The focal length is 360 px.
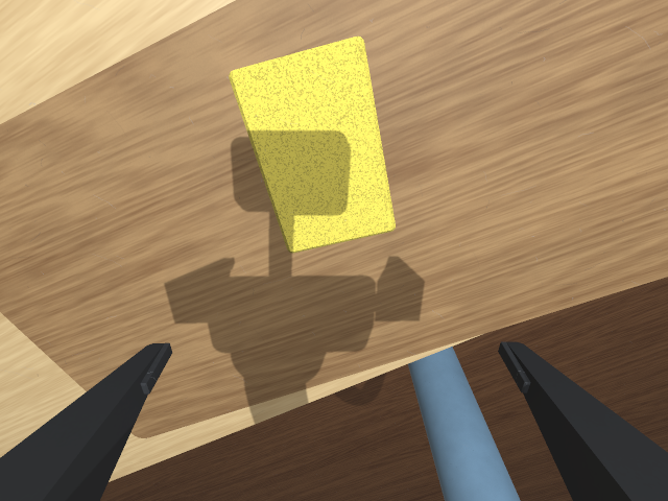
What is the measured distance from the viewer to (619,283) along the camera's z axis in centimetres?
27.7

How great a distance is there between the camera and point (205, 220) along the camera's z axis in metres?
0.246

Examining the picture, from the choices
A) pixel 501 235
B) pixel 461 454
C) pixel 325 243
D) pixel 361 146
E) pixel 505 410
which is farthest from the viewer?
pixel 505 410

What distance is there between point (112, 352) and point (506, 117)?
1.140ft

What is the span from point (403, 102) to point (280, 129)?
0.078m

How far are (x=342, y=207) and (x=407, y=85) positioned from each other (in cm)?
8.1

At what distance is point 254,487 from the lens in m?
1.999

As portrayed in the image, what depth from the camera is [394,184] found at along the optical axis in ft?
0.775

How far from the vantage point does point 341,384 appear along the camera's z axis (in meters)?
0.325

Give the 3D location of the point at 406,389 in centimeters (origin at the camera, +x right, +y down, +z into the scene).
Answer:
(33.6, 64.6, 164.9)

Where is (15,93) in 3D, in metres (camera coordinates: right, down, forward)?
(-0.186, -0.091, 0.207)

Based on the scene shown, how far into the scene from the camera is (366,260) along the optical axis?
263 millimetres

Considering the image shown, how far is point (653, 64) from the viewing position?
0.205m

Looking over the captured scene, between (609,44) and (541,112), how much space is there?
46 millimetres

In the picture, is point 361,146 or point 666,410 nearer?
point 361,146

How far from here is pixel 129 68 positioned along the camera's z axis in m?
0.201

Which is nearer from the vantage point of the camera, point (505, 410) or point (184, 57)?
point (184, 57)
